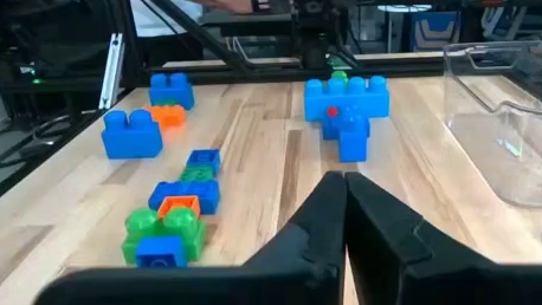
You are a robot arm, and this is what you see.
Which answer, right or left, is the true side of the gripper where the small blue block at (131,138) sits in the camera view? Left.
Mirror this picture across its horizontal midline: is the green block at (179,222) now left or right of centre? Left.
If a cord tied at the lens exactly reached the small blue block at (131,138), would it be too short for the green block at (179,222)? No.
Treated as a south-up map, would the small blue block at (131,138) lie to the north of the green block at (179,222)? No.
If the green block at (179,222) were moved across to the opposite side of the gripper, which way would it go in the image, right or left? Right.
